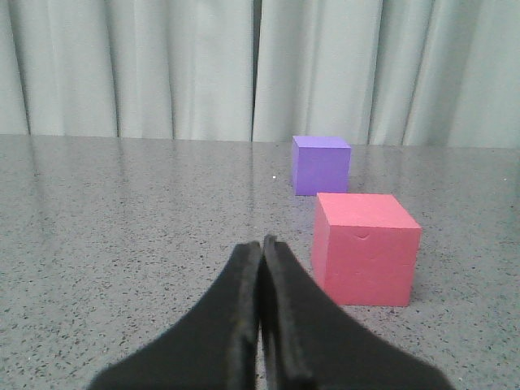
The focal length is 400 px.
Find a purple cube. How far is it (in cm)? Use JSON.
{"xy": [320, 158], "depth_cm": 45.8}
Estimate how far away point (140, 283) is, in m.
0.29
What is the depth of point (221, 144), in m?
0.70
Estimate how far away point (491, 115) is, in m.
0.73
